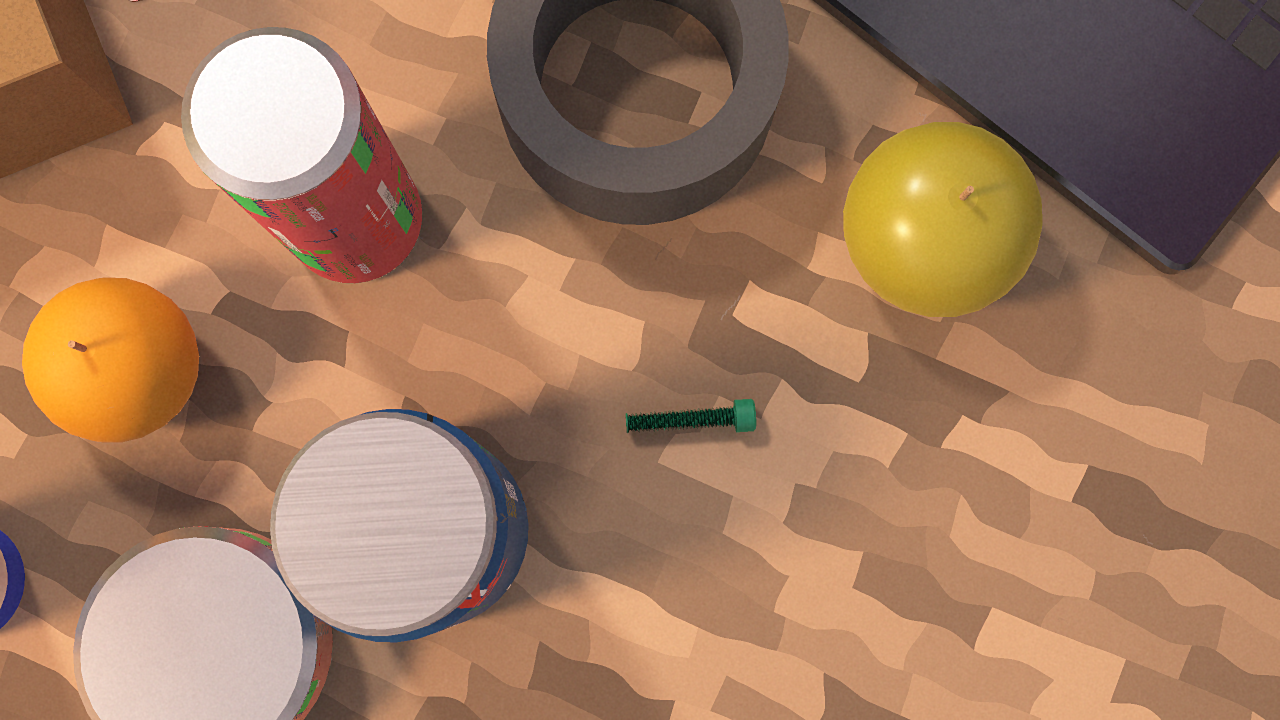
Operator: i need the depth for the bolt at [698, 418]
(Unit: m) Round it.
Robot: It's 0.52 m away.
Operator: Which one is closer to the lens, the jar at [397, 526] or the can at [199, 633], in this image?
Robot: Pretty sure it's the jar.
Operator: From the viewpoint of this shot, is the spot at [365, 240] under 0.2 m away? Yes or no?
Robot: no
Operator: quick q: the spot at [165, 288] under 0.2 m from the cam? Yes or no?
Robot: no
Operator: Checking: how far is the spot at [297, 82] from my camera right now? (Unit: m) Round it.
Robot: The camera is 0.41 m from the spot at [297, 82].
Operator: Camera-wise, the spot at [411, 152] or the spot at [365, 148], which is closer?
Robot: the spot at [365, 148]
